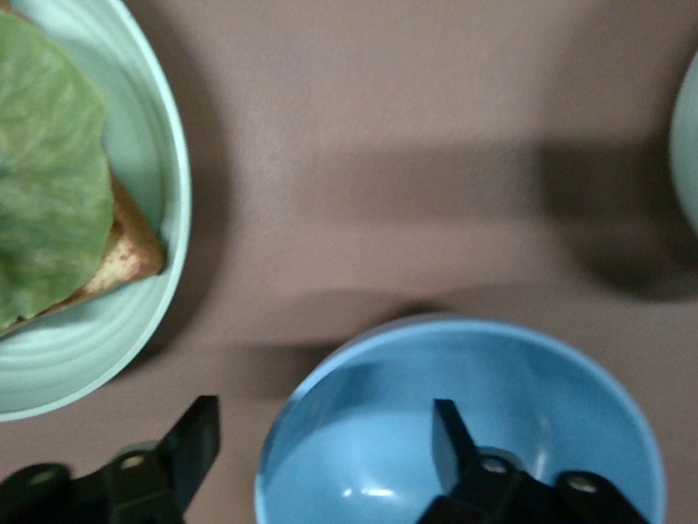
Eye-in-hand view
- What's the range from the camera to the blue bowl at x=524, y=382?
- 17.8 cm
- Figure out whether the point at x=63, y=448 or the point at x=170, y=252 is nearer the camera.
- the point at x=170, y=252
- What depth would a depth sensor at the camera report for the point at x=445, y=66?
- 16.3 cm
- Depth of the point at x=525, y=200 from the viewer?
- 17.3 cm
